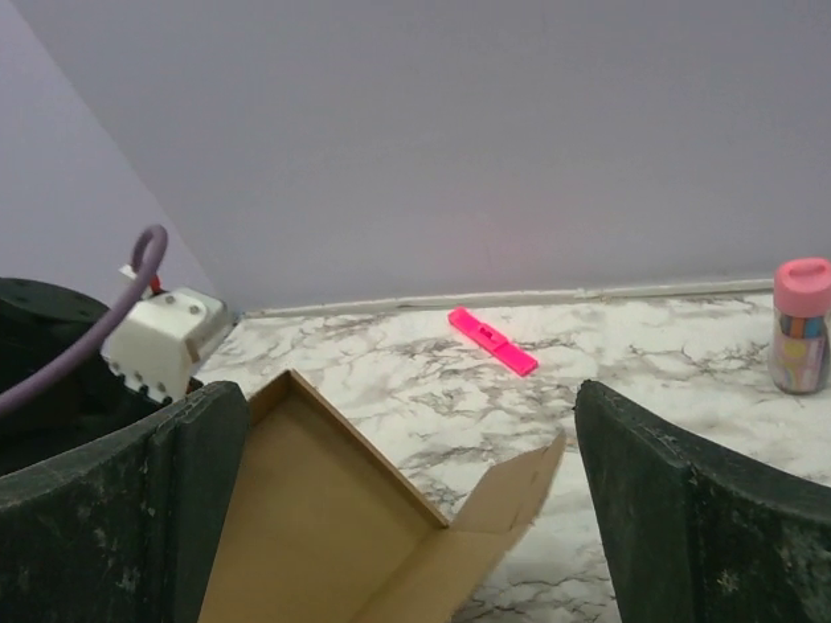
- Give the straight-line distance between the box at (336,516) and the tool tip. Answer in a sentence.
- Distance is 357 mm.
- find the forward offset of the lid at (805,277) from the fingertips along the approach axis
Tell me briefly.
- Close to 232 mm.
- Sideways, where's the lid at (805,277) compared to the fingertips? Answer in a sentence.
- My estimate is 302 mm to the right.
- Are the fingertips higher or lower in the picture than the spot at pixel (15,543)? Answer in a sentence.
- The fingertips are higher in the picture.
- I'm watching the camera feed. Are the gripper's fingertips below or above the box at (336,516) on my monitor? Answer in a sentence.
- The gripper's fingertips appear above the box at (336,516) in the picture.
